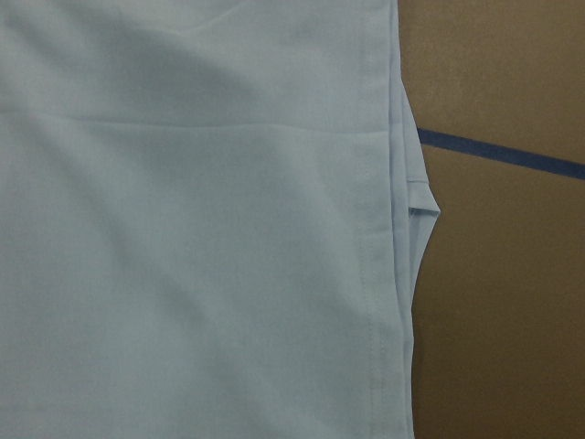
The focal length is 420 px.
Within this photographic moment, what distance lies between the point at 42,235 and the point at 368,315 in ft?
0.649

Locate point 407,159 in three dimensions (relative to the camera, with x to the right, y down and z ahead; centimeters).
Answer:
(7.0, -3.6, 25.9)

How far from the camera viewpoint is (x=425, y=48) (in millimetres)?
277

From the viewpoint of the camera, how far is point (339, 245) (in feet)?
0.813

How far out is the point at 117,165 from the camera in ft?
0.846

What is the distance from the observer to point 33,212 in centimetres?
25.4

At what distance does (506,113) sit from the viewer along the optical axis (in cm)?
26.8

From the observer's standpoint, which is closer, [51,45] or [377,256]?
[377,256]

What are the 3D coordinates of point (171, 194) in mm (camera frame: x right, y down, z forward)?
(-74, -14, 254)

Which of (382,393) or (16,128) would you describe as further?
(16,128)

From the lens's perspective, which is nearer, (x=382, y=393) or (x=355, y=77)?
(x=382, y=393)

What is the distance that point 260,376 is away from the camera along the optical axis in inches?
9.31

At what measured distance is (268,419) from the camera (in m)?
0.232

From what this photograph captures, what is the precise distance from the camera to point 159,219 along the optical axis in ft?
0.824

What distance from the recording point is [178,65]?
271 millimetres

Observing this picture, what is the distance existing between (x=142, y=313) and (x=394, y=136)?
18.3cm

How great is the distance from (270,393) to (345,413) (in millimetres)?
42

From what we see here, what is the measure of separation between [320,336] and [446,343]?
0.241 ft

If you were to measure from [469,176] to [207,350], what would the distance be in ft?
0.618

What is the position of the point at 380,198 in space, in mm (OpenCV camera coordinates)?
(52, -12, 254)

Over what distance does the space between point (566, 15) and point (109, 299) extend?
34.4cm
